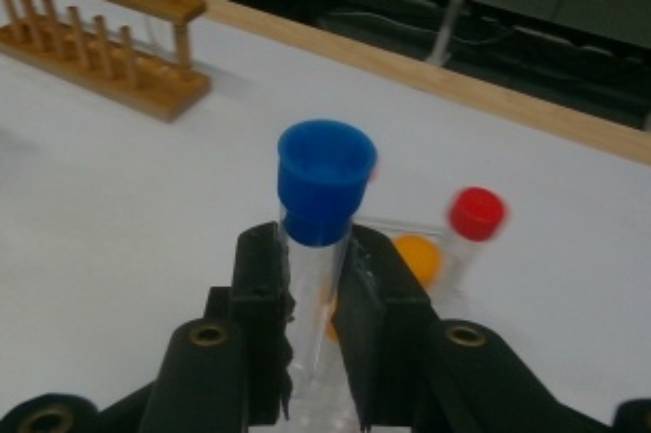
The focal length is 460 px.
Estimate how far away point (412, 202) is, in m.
0.362
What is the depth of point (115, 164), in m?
0.375
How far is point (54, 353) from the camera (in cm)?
26.6
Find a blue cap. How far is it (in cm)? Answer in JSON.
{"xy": [329, 153], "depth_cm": 6.4}
